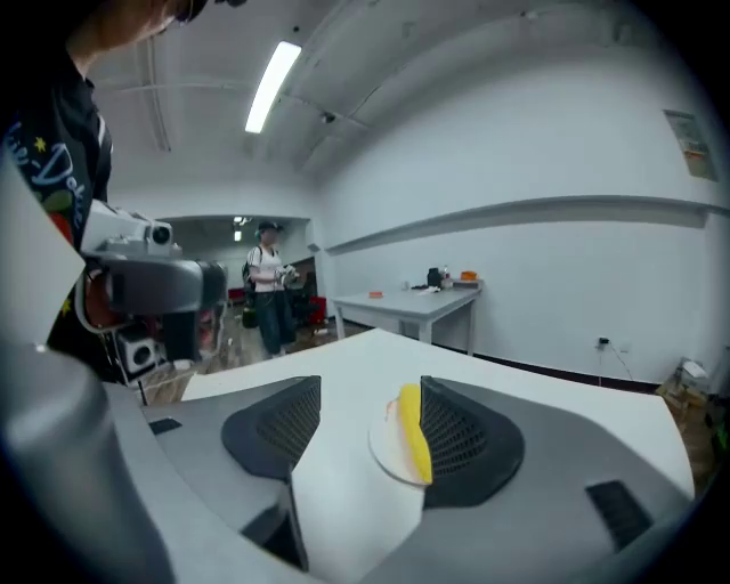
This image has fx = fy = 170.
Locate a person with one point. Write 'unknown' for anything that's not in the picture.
(269, 285)
